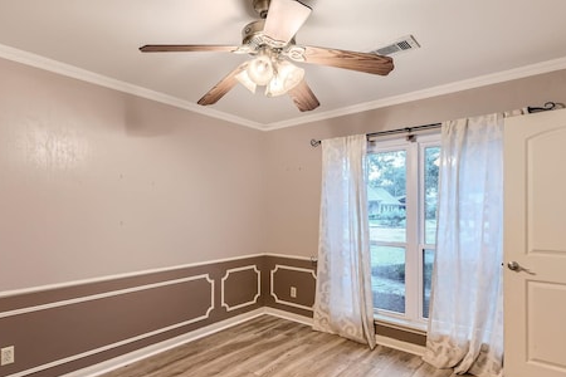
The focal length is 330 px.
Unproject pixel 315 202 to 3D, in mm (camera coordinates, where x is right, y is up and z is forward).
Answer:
(373, -175, 3900)

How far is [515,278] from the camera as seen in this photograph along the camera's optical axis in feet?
8.27

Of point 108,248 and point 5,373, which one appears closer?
point 5,373

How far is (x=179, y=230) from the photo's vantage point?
333 centimetres

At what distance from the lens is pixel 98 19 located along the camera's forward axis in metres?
1.97

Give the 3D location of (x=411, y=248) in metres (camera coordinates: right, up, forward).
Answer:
(1.26, -0.59, 3.24)

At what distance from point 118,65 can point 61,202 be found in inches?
45.5

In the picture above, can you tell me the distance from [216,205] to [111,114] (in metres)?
1.42

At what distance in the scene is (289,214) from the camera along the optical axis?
412 cm

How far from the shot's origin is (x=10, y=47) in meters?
2.29

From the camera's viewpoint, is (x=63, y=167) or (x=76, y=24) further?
(x=63, y=167)

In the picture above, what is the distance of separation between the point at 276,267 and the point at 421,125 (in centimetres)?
237

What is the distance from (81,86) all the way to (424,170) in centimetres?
312

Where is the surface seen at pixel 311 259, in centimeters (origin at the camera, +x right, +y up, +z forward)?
(33, -84, 388)

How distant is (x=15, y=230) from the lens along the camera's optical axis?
2295 mm

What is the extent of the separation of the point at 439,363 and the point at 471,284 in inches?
29.0

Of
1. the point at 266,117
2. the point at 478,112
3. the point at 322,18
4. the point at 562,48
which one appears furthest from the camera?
the point at 266,117

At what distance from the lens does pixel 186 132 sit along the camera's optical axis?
11.4ft

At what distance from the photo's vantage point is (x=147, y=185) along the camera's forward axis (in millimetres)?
3087

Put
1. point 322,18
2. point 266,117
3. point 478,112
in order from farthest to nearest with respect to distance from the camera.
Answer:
point 266,117, point 478,112, point 322,18

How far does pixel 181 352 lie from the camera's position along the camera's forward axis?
3067 mm

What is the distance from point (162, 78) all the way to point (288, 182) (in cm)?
192
